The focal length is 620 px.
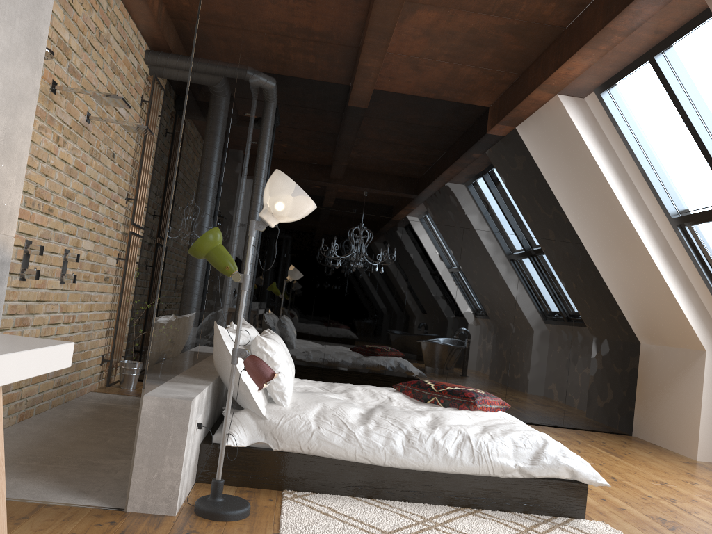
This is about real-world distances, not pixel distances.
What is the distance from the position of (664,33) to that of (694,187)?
4.52 ft

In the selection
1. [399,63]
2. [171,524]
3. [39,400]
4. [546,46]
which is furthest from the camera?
[399,63]

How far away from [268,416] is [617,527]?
194 centimetres

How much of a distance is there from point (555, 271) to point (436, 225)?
55.2 inches

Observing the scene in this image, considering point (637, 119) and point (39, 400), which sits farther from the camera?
point (637, 119)

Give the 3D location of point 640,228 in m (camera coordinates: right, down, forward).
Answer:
(2.63, -0.36, 5.69)

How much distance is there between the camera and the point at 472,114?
22.1 feet

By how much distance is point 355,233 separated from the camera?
21.5 ft

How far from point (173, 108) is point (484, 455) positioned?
192 inches

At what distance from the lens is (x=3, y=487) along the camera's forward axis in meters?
1.71

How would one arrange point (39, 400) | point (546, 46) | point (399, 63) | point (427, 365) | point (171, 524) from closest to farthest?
point (171, 524)
point (39, 400)
point (546, 46)
point (399, 63)
point (427, 365)

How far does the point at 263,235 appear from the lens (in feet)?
21.2

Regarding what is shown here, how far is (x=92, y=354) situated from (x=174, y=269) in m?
2.72

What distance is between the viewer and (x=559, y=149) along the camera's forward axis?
6.18m

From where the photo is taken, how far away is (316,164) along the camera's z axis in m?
6.55

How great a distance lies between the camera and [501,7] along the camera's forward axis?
464 centimetres

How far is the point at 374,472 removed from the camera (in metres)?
3.24

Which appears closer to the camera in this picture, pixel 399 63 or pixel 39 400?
pixel 39 400

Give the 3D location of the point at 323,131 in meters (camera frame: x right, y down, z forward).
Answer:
(-0.34, -1.45, 6.58)

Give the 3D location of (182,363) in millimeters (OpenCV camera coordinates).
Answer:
(-993, 555, 3528)

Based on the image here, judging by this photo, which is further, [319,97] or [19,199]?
[319,97]

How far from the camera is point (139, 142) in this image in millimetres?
5778

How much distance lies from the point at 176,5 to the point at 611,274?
16.4 feet
